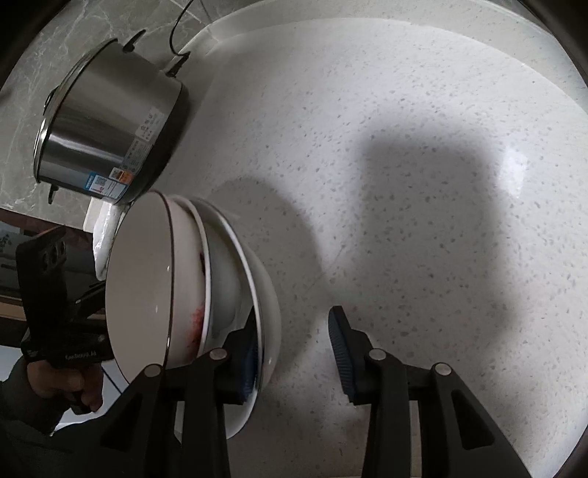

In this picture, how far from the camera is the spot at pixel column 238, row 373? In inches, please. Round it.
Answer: Roughly 3 in from the viewpoint.
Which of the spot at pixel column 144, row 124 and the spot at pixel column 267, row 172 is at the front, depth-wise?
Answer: That would be the spot at pixel column 267, row 172.
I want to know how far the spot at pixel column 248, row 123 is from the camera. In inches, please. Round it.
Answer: 8 in or so.
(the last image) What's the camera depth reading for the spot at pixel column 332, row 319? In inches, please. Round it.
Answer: It's about 4 in away.
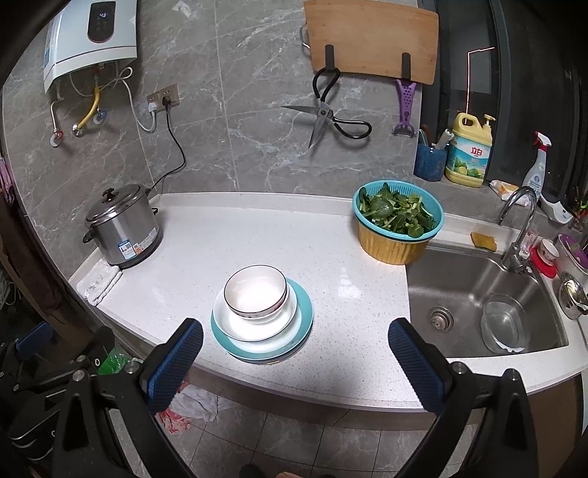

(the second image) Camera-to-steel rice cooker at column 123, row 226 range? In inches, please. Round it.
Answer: Roughly 21 in.
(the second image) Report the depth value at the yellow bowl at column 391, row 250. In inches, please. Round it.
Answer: 21 in or so.
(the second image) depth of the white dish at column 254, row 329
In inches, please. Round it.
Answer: Looks like 15 in.
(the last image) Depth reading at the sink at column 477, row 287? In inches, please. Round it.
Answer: Roughly 26 in.
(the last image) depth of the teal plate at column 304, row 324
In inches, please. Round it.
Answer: Maybe 16 in.
